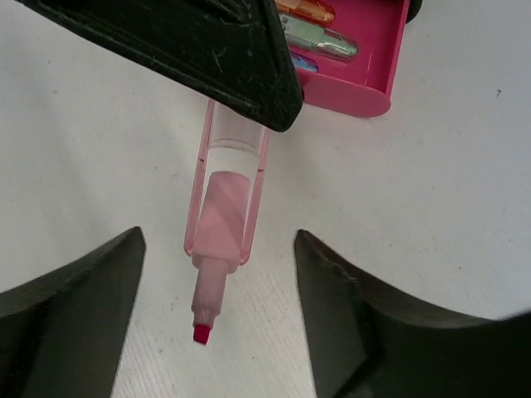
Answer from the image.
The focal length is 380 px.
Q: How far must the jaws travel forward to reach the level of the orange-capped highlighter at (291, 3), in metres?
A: That'd be 0.297 m.
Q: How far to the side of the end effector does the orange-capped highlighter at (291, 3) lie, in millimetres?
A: Probably 59 mm to the right.
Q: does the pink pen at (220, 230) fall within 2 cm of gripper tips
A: yes
